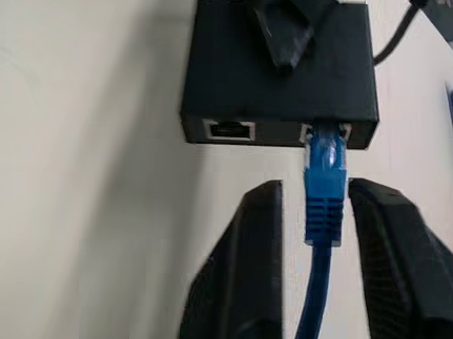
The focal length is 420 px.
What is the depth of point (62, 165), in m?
0.16
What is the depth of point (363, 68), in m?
0.12
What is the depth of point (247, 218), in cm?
7.9
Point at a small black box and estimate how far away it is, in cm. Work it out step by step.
Pixel: (240, 102)
Endpoints: (188, 69), (373, 76)
Apparent size = √((373 - 188)² + (76 - 69)²) = 185 px
Real size ≈ 5.2 cm
Depth = focal length · real size / apparent size = 420 · 5.2 / 185 = 11.8 cm
